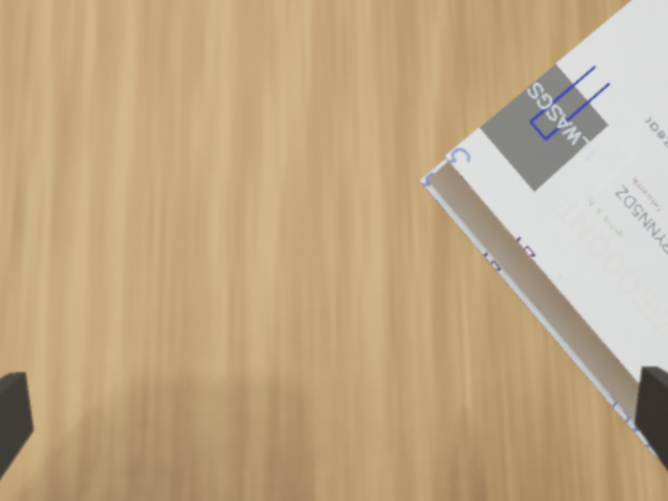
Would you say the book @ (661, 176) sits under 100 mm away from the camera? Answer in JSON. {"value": false}
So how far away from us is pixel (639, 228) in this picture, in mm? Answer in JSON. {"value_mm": 213}
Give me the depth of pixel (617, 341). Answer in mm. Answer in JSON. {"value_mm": 204}
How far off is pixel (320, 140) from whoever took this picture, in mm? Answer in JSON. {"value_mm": 227}
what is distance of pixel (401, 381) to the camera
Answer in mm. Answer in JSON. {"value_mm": 216}
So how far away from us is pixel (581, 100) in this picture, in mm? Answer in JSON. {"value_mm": 217}
